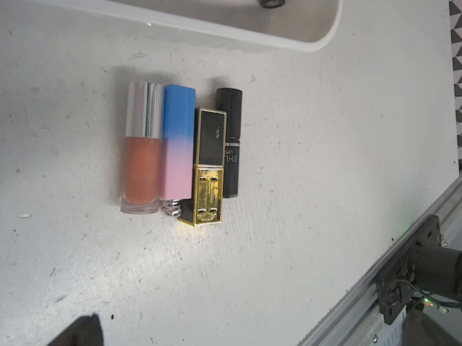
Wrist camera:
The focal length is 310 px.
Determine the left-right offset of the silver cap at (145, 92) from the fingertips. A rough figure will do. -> Left by 2 inches
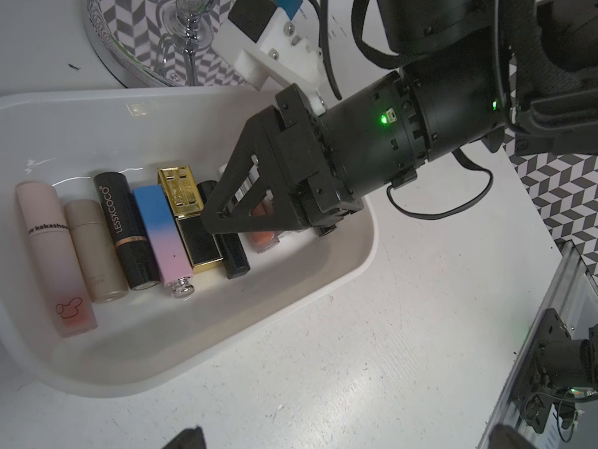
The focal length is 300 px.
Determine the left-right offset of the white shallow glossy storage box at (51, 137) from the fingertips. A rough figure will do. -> Left by 7 inches
